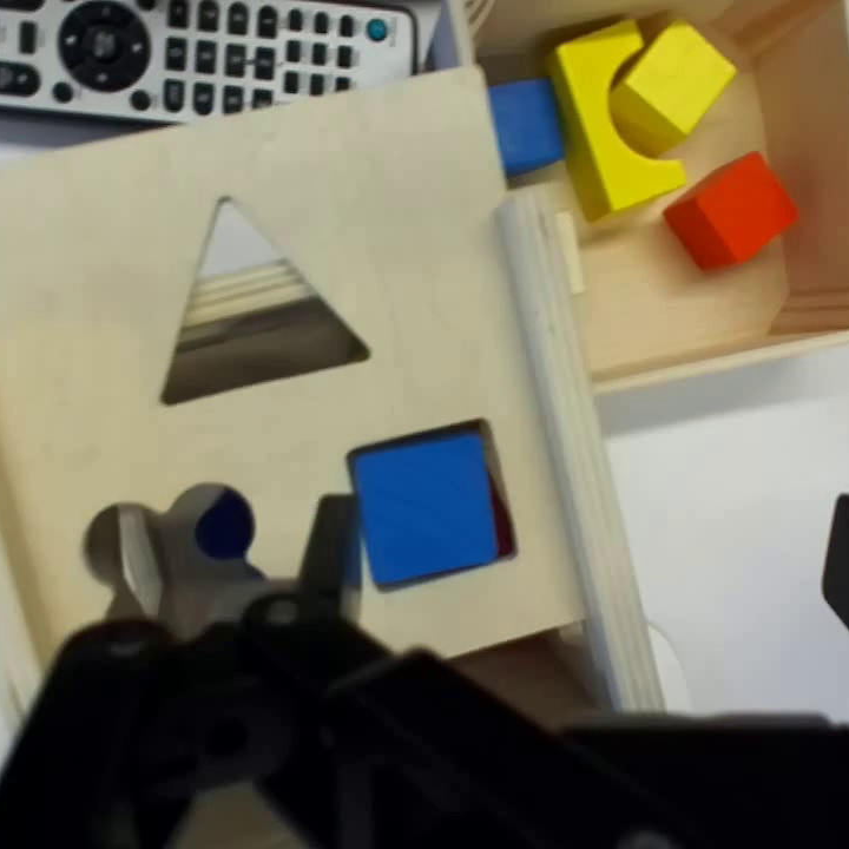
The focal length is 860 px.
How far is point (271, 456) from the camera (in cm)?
19.4
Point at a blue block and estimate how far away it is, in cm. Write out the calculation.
Pixel: (427, 506)
Opposite edges: (414, 443), (438, 573)
Size in pixels = √((438 - 414)² + (573 - 443)²) = 132 px
True size ≈ 3.0 cm
Depth = focal length × true size / size in pixels = 860 × 3.0 / 132 = 19.5 cm
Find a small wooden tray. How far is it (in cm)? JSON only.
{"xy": [829, 142], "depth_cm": 29.6}
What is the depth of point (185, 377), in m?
0.20
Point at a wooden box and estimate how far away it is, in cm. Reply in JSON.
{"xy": [56, 254], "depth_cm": 18.8}
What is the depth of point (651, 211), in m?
0.33
